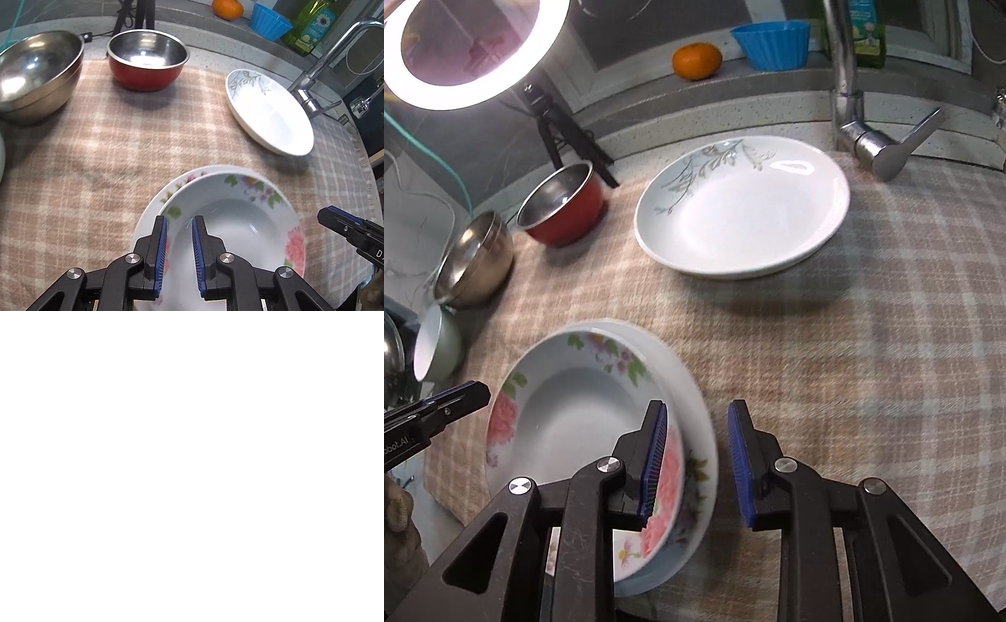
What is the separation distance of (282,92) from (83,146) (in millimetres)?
347

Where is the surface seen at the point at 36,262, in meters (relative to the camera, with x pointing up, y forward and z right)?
(-0.100, 0.118, -0.149)

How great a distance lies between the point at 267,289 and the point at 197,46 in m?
0.467

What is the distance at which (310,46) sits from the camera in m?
0.406

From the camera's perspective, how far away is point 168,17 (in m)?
0.342

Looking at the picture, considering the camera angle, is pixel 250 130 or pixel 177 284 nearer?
pixel 177 284

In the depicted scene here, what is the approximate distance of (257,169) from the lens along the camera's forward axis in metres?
0.247

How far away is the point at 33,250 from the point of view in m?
0.122

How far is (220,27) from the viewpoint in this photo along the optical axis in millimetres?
373

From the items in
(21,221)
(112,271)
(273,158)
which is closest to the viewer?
(112,271)

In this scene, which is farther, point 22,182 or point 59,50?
point 59,50

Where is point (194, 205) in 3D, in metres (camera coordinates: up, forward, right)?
(-0.045, 0.170, 0.002)

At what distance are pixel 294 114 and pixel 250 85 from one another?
3.95 inches

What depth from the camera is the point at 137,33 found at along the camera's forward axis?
0.239 metres

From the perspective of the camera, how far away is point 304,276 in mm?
200

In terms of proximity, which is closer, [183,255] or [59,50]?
[183,255]

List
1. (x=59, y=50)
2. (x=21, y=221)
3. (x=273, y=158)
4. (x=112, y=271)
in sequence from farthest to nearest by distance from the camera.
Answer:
(x=273, y=158) → (x=59, y=50) → (x=21, y=221) → (x=112, y=271)

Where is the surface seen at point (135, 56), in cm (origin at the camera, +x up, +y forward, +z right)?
(15.0, 25.1, -8.2)

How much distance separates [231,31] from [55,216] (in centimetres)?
48.4

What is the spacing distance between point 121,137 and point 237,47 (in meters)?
0.375

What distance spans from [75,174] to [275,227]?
22.5 cm

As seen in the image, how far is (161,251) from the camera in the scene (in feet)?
0.272

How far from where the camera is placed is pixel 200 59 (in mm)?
390
